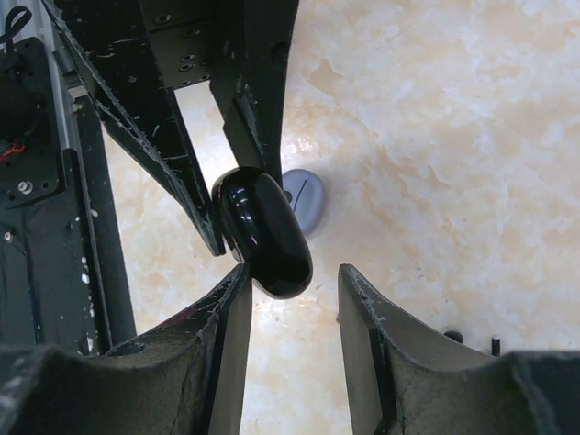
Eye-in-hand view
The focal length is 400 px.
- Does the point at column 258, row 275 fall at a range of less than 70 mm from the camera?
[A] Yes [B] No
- B
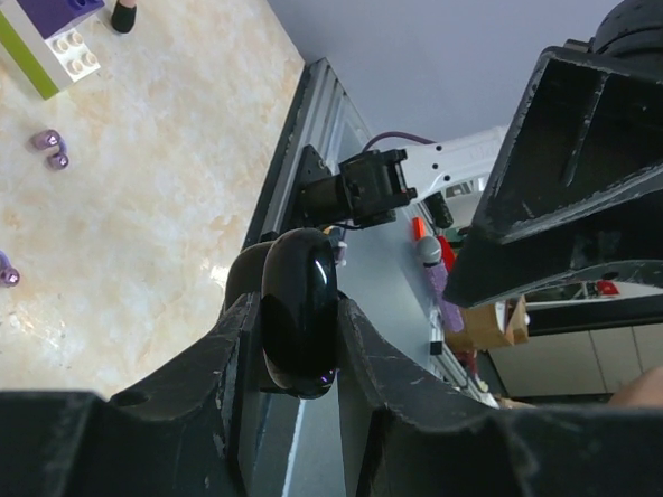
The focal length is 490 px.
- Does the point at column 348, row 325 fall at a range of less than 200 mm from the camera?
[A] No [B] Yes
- B
